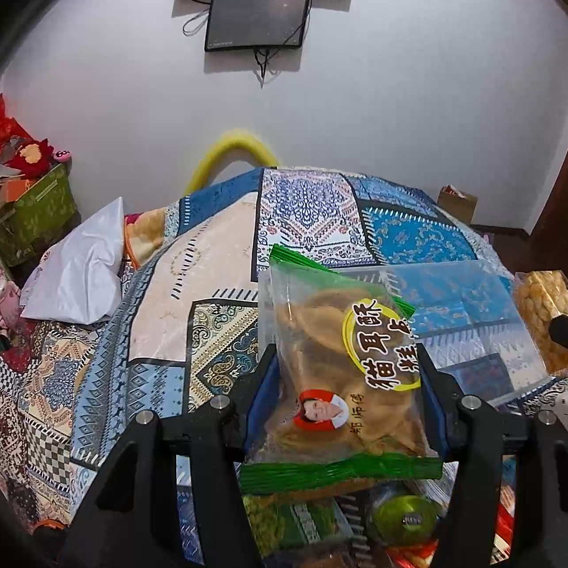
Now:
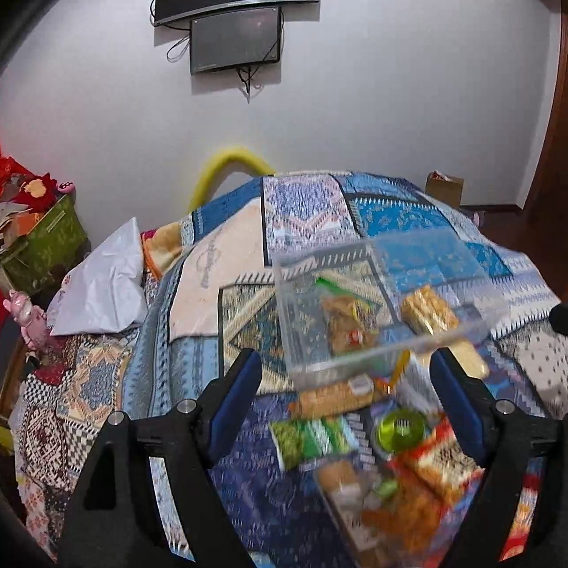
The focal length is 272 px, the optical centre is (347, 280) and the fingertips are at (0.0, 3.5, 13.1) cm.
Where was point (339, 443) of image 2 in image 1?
[329, 529]
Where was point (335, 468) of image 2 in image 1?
[322, 562]
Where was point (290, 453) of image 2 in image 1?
[266, 539]
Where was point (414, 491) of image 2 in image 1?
out of view
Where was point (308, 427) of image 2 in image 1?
[290, 510]
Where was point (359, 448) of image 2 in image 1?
[353, 536]
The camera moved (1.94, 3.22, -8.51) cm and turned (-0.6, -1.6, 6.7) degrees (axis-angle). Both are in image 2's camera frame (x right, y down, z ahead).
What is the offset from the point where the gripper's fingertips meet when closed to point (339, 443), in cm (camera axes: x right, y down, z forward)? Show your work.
In image 1: (329, 529)
Lens distortion: too large to triangulate
Estimated depth ~ 22.4 cm
Right of the camera ~ -0.7 cm
Down from the camera ~ 15.4 cm
Offset = (right, down, depth) - fingertips = (-0.7, 15.4, 22.4) - (0.0, 3.5, 13.1) = (-0.7, 11.9, 9.3) cm
Between the fingers? no
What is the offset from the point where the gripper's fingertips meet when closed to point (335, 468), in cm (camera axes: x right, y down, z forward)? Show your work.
In image 1: (322, 562)
Lens distortion: too large to triangulate
Estimated depth ~ 19.2 cm
Right of the camera ~ -1.0 cm
Down from the camera ~ 16.1 cm
Offset = (right, down, depth) - fingertips = (-1.0, 16.1, 19.2) - (0.0, 3.5, 13.1) = (-1.0, 12.6, 6.1) cm
Between the fingers? no
